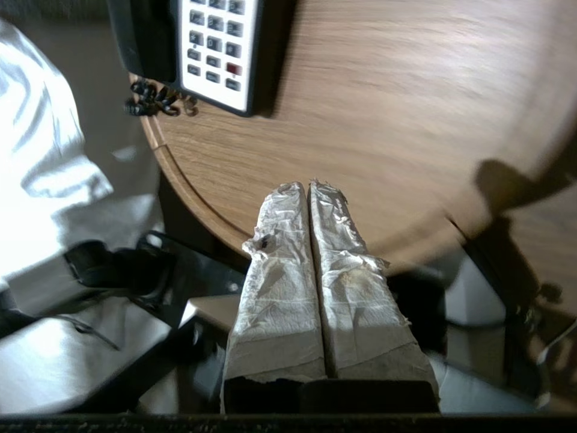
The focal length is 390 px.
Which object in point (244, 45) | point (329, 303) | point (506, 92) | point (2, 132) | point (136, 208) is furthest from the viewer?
point (136, 208)

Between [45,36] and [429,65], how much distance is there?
614mm

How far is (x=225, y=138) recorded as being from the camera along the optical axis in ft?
1.150

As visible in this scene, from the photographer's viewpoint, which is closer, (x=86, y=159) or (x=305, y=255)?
(x=305, y=255)

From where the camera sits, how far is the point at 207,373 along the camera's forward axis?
345 millimetres

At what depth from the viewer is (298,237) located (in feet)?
0.321

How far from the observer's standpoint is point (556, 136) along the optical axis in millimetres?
207

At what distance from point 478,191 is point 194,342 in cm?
27.1

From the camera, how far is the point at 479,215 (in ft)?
0.789

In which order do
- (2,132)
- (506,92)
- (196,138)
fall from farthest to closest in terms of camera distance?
(2,132) → (196,138) → (506,92)

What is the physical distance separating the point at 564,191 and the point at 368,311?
0.796 m

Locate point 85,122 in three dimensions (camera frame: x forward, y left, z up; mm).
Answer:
(672, 364, 167)

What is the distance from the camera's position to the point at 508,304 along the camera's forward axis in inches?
23.81

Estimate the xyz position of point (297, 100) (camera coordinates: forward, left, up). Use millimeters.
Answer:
(294, -6, 88)

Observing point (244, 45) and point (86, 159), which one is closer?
point (244, 45)

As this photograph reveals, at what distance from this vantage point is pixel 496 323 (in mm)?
610

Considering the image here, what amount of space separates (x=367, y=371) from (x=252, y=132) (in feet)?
0.926

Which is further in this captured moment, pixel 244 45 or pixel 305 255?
pixel 244 45

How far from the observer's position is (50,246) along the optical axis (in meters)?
0.709

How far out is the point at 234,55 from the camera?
286 mm

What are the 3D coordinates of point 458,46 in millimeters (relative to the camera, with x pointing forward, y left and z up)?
(223, -97, 97)

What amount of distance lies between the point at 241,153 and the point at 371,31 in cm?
15.0

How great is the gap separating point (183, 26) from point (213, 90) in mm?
53
